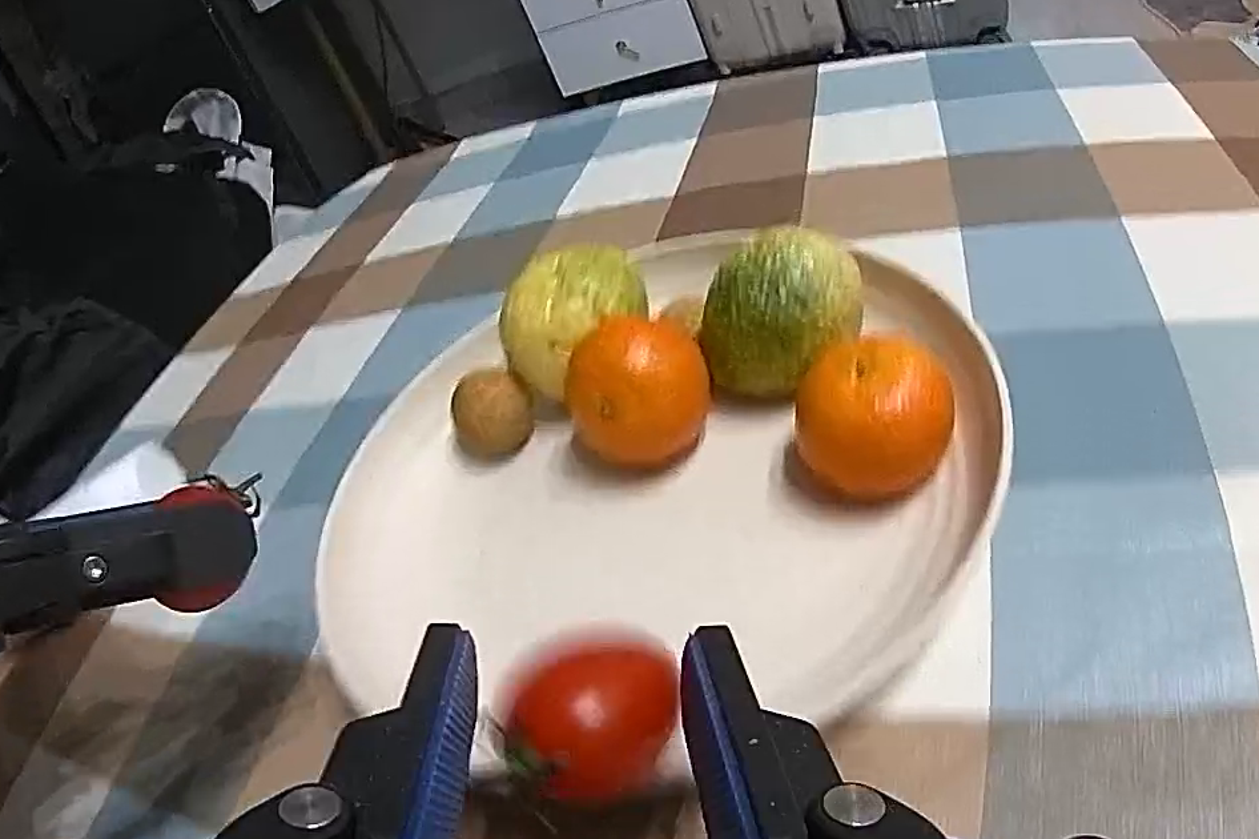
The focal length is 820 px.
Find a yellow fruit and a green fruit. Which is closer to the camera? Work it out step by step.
Yellow fruit: pixel (487, 408), depth ≈ 25.9 cm
Green fruit: pixel (784, 294), depth ≈ 21.4 cm
Compare the depths: 21.4 < 25.9
Closer: green fruit
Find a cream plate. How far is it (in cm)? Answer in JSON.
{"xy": [539, 546], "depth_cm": 23.7}
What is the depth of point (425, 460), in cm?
27.4
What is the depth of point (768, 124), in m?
0.396
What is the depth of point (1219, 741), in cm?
12.1
